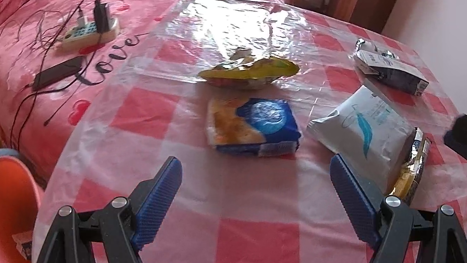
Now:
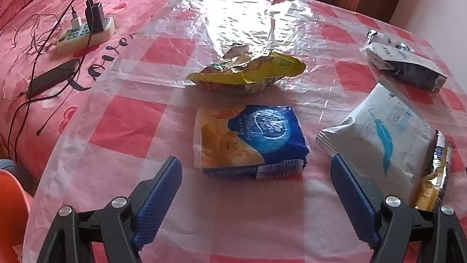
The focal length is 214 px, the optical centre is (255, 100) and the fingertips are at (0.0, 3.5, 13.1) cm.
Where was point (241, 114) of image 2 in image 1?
[246, 104]
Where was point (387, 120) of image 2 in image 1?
[367, 114]
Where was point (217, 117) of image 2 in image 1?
[226, 106]
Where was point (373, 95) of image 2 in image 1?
[357, 94]
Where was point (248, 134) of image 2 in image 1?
[252, 119]
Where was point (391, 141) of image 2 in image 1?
[370, 131]
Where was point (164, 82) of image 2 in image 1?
[177, 78]
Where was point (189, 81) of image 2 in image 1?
[200, 78]
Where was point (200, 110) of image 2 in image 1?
[211, 100]
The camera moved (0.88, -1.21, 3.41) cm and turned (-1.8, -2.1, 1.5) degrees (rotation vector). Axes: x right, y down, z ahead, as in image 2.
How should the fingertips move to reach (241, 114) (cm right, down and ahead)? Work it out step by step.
In image 1: (246, 104)
Lens distortion: small
Corrected for the turn = (246, 104) rotated by (1.8, 2.1, -1.5) degrees = (254, 97)
Parallax in y = 97 - 114 = -17 px
Pixels from centre = 97 - 100 = -3 px
Depth = (focal length * move down - pixels from centre * move ahead) / parallax = (214 * (-1.21) - (-3) * 3.41) / (-17) = (-258.94 - (-10.23)) / (-17) = -248.71 / (-17) = 14.6 cm
Right of the camera = (x - centre x) * depth / focal length = (241 - 255) * 14.6 / 214 = -1.0 cm
Down from the camera = (y - centre y) * depth / focal length = (114 - 100) * 14.6 / 214 = 1.0 cm
From the fingertips = (right, down, depth) - fingertips = (-1.0, 1.0, 14.6) - (0.0, 3.5, 13.1) = (-1.0, -2.5, 1.5) cm
Would the fingertips close on that exact spot? no
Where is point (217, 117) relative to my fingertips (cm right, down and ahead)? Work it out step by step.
In image 1: (226, 106)
Lens distortion: small
Corrected for the turn = (226, 106) rotated by (1.8, 2.1, -1.5) degrees = (234, 100)
Parallax in x = 234 - 217 = 17 px
Pixels from centre = 234 - 255 = -21 px
Depth = (focal length * move right - pixels from centre * move ahead) / parallax = (214 * 0.88 - (-21) * 3.41) / 17 = (188.32 - (-71.61)) / 17 = 259.93 / 17 = 15.3 cm
Right of the camera = (x - centre x) * depth / focal length = (217 - 255) * 15.3 / 214 = -2.7 cm
Down from the camera = (y - centre y) * depth / focal length = (117 - 100) * 15.3 / 214 = 1.2 cm
From the fingertips = (right, down, depth) - fingertips = (-2.7, 1.2, 15.3) - (0.0, 3.5, 13.1) = (-2.7, -2.3, 2.2) cm
Would the fingertips close on that exact spot? no
